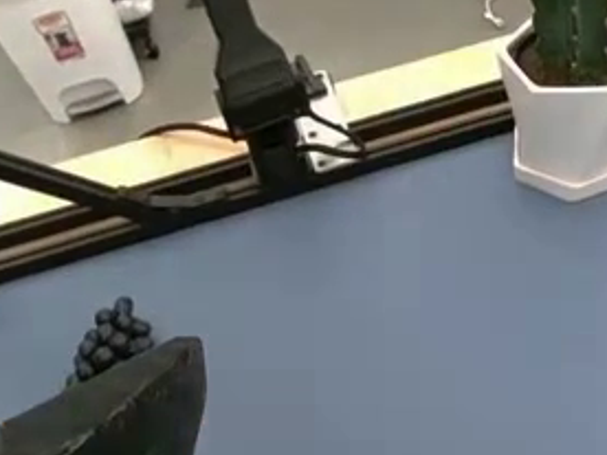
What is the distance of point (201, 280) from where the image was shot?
2.363ft

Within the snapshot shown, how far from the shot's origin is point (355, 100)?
869mm

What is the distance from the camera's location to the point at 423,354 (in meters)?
0.597

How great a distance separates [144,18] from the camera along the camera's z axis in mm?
2816

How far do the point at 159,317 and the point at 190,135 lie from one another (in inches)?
10.95

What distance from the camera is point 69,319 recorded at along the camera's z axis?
72.3cm

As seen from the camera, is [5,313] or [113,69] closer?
[5,313]

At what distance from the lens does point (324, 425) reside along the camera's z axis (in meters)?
0.573

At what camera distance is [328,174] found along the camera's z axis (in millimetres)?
774

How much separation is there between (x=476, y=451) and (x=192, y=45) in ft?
8.120

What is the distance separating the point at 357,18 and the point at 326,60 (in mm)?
292

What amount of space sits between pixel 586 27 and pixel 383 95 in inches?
12.43

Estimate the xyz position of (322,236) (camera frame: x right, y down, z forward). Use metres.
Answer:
(0.021, 0.009, 0.727)

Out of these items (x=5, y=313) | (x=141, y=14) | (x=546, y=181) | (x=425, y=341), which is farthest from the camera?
(x=141, y=14)

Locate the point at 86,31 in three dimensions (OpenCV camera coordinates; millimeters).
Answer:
(-697, -639, 2426)

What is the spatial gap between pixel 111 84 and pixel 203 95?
341 millimetres

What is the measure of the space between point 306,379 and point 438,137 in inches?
12.58

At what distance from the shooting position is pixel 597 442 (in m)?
0.505

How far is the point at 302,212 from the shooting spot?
75.8 cm

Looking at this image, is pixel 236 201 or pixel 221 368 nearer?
pixel 221 368

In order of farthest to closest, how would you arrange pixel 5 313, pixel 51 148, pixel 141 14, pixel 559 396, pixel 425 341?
pixel 141 14
pixel 51 148
pixel 5 313
pixel 425 341
pixel 559 396

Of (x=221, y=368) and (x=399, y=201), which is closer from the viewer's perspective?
(x=221, y=368)

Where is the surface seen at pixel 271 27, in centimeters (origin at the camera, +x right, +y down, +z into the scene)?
(-11.5, -78.4, 283.6)
